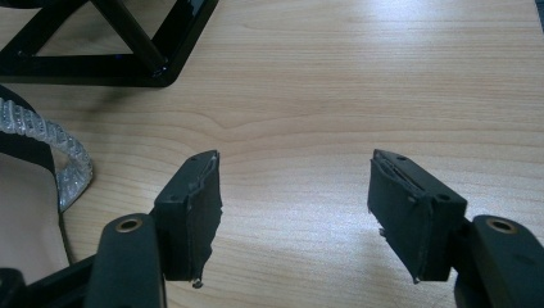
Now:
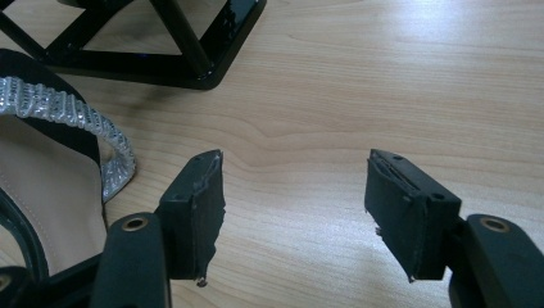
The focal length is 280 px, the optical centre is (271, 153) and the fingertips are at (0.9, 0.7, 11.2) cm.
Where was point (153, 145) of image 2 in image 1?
[110, 148]
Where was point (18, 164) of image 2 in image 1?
out of view
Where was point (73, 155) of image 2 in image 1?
[22, 165]
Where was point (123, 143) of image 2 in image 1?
[74, 147]
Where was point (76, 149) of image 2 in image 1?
[26, 159]
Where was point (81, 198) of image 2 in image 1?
[33, 208]
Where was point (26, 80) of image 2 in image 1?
out of view
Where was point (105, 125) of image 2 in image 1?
[51, 130]
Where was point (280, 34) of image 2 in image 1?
[234, 24]
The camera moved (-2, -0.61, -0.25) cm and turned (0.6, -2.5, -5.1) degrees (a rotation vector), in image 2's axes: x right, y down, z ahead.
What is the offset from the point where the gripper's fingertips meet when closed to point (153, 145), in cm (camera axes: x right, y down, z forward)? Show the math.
In image 1: (110, 148)
Lens distortion: small
Without the rotation = (110, 148) rotated by (-0.6, 2.5, 5.1) degrees = (127, 138)
Disparity in x = 127 - 153 = -26 px
Pixels from centre = 127 - 271 = -144 px
Depth = (focal length × move right - pixels from centre × move ahead) / disparity = (280 × (-2) - (-144) × (-0.25)) / (-26) = (-560 - 36) / (-26) = -596 / (-26) = 22.9 cm
Right of the camera = (x - centre x) × depth / focal length = (153 - 271) × 22.9 / 280 = -9.7 cm
Down from the camera = (y - centre y) × depth / focal length = (145 - 153) × 22.9 / 280 = -0.7 cm
From the fingertips = (right, down, depth) - fingertips = (-9.7, -0.7, 22.9) - (0.9, 0.7, 11.2) = (-10.6, -1.4, 11.7) cm
Would the fingertips close on that exact spot? no
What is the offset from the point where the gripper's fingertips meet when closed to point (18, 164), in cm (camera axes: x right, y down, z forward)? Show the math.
In image 1: out of view, so can't triangulate
Depth ≈ 15.8 cm
Right of the camera = (x - centre x) × depth / focal length = (18 - 271) × 15.8 / 280 = -14.3 cm
Down from the camera = (y - centre y) × depth / focal length = (164 - 153) × 15.8 / 280 = 0.6 cm
From the fingertips = (right, down, depth) - fingertips = (-14.3, 0.6, 15.8) - (0.9, 0.7, 11.2) = (-15.2, -0.1, 4.6) cm
Would the fingertips close on that exact spot? no
